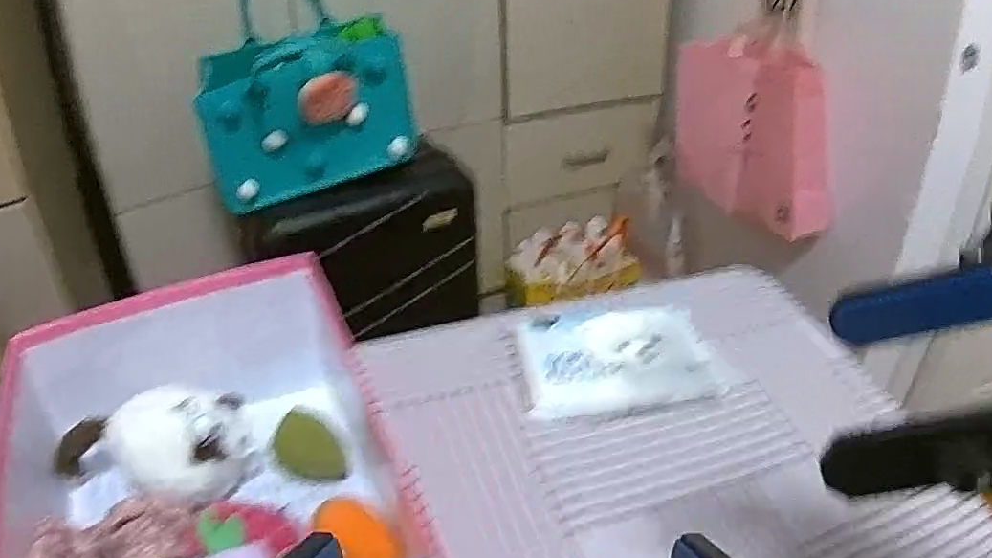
> In a smallest-to-largest lineup, would putting the pink paper bag at x=747, y=93 after the olive-green teardrop sponge at x=306, y=447 be a mistake?
no
> If a label said the pink paper bag at x=747, y=93 is longer than the olive-green teardrop sponge at x=306, y=447, would the label be inaccurate?
no
> Is there more horizontal room between the olive-green teardrop sponge at x=306, y=447 and the left edge of the photo than between it and the right edge?
no
